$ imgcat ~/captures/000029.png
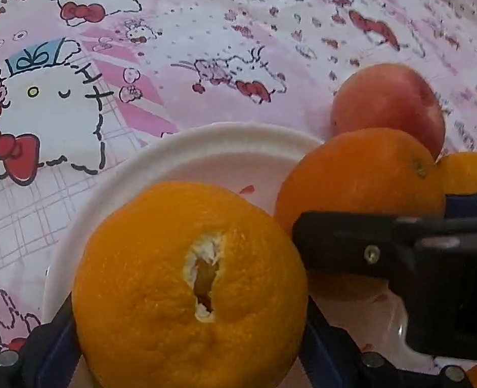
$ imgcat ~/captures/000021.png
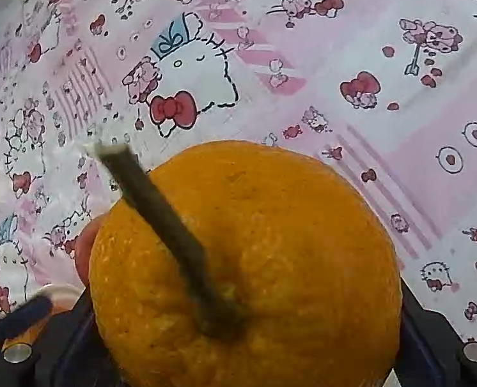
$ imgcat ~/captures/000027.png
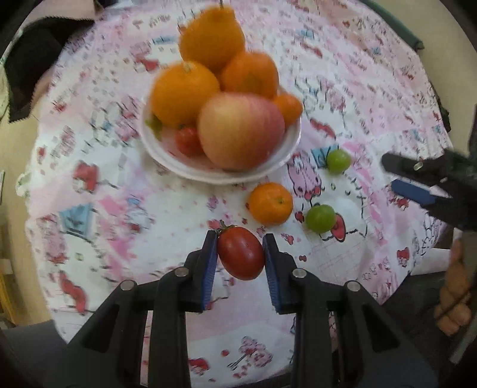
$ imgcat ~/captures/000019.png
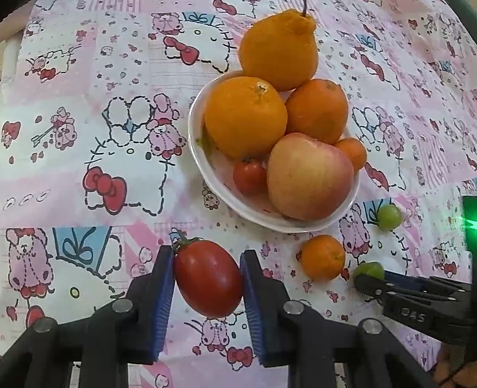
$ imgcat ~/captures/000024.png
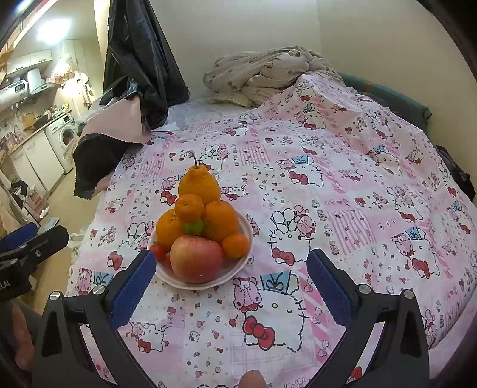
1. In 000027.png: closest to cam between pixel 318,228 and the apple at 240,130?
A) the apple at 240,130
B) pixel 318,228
A
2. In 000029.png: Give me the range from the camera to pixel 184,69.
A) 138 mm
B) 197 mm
B
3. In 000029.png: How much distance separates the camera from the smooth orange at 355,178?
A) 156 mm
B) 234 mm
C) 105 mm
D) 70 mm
C
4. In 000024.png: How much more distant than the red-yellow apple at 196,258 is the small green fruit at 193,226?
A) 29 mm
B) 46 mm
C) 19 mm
B
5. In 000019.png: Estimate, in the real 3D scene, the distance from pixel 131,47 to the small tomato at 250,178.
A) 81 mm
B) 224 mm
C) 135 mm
B
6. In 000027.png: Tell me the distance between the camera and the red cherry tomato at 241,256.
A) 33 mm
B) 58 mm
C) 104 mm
C
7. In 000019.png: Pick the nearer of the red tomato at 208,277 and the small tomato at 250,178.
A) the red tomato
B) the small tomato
A
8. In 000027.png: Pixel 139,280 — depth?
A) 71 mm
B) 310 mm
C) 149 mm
C
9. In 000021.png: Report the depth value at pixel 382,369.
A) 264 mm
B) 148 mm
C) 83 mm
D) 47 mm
C
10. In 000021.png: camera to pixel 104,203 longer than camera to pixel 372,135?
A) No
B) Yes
B
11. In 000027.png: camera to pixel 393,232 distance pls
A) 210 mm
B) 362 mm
A
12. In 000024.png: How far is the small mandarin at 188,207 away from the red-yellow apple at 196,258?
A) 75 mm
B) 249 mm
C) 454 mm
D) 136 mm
A
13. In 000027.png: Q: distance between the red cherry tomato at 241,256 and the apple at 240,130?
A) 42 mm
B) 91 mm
B
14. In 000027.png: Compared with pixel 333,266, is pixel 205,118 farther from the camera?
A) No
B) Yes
A
